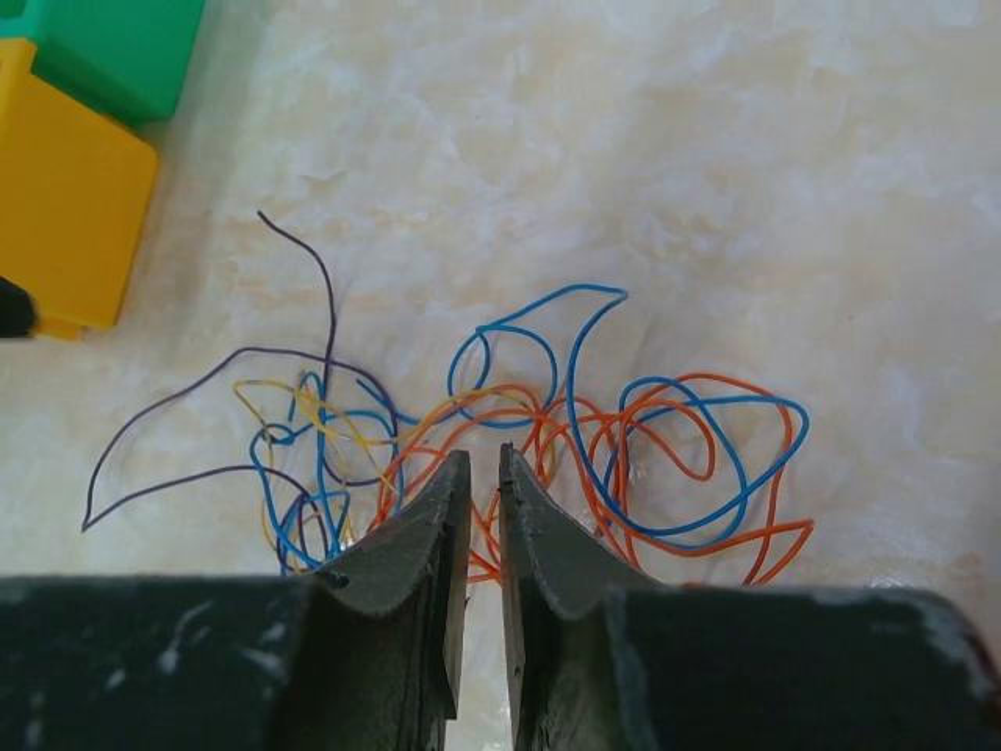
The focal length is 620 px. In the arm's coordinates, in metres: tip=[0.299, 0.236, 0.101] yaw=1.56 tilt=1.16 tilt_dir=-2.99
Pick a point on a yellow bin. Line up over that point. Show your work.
Yellow bin: at (63, 196)
Spot straight below the gripper: (565, 490)
Gap right in the image: about -0.225 m
Gap up in the image: about 0.136 m
Image right, in the arm's axes = (cos(yaw), sin(yaw)) = (cos(1.56), sin(1.56)) = (0.011, 1.000)
Image up, in the arm's axes = (-sin(yaw), cos(yaw)) = (-1.000, 0.011)
Move = gap right * image right + gap up * image up = -0.225 * (0.011, 1.000) + 0.136 * (-1.000, 0.011) = (-0.138, -0.224) m
Target = tip + move = (0.299, 0.236) + (-0.138, -0.224) = (0.161, 0.012) m
Length of the move = sqrt((-0.138)^2 + (-0.224)^2) = 0.263 m
Lined up already (within 0.02 m)? 0.263 >= 0.02, so no
